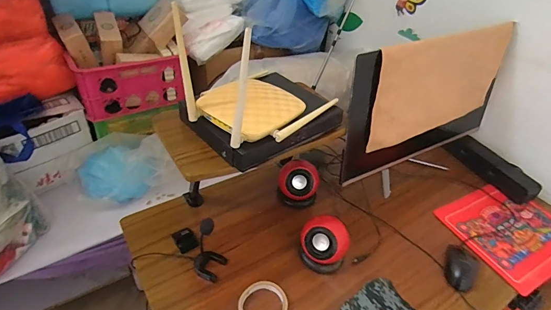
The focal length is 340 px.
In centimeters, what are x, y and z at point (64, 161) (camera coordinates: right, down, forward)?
(-64.0, 1.9, 104.3)

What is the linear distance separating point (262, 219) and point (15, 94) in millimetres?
742

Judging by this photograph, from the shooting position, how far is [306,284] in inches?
28.12

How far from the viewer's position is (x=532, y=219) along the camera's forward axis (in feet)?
2.928

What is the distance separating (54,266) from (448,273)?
98.2cm

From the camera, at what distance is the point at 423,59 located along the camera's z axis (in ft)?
2.518

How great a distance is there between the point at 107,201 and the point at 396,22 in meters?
1.083

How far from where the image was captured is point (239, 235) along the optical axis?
0.794 meters

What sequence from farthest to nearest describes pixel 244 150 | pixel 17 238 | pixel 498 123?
pixel 498 123
pixel 17 238
pixel 244 150

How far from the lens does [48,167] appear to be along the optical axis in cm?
101.5

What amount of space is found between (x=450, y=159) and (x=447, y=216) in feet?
0.831

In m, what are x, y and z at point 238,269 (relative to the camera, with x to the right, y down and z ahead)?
(-0.079, 0.240, 0.730)

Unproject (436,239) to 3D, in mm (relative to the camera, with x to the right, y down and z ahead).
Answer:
(385, 202, 828)

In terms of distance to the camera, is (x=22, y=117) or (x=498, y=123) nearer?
(x=22, y=117)

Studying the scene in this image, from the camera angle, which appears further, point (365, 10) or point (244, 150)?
point (365, 10)

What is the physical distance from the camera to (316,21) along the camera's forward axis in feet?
4.120

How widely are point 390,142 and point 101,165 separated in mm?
826

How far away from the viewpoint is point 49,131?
0.973 m

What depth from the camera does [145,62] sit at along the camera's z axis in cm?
102.4

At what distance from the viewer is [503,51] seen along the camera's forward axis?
0.878 m

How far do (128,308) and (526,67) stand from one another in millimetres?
1545

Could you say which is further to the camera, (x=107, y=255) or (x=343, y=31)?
(x=343, y=31)

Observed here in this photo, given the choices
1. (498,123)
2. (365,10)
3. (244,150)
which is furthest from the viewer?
(365,10)
